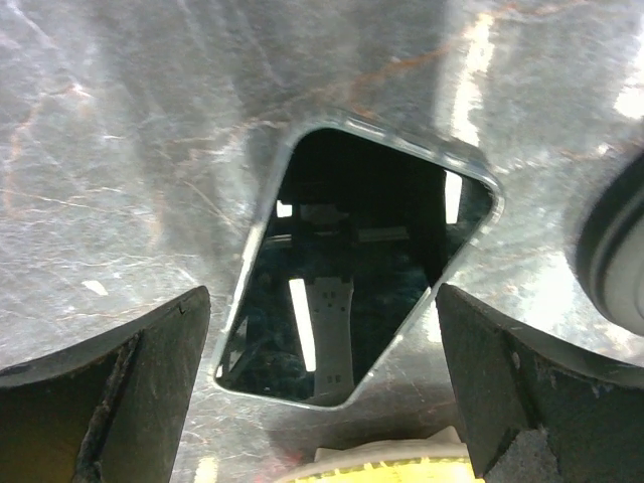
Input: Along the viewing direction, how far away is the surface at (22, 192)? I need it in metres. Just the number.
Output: 0.13
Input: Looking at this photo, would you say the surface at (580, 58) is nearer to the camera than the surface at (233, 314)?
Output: yes
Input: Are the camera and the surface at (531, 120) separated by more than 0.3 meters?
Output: no
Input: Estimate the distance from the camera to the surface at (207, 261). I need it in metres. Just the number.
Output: 0.16
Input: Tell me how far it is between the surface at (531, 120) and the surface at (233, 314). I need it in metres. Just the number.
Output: 0.14
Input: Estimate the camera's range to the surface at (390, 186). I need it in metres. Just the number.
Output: 0.13
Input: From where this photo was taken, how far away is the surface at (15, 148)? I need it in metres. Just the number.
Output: 0.12
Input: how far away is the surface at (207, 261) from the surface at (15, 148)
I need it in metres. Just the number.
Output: 0.07
